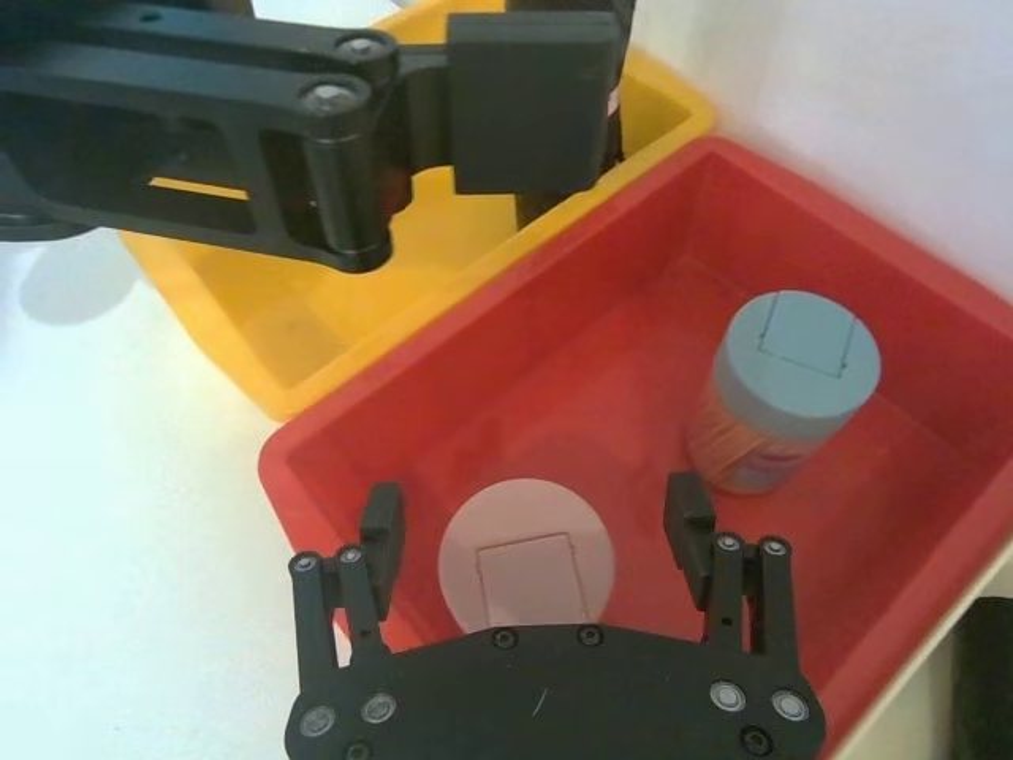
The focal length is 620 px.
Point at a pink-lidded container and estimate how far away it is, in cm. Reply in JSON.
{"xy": [526, 558], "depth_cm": 17.5}
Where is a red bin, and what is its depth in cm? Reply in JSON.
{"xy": [363, 412], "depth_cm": 22.5}
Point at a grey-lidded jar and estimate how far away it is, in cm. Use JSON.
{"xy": [785, 390], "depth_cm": 19.8}
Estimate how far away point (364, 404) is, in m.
0.223
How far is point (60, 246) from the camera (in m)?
0.352
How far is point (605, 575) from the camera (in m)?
0.172
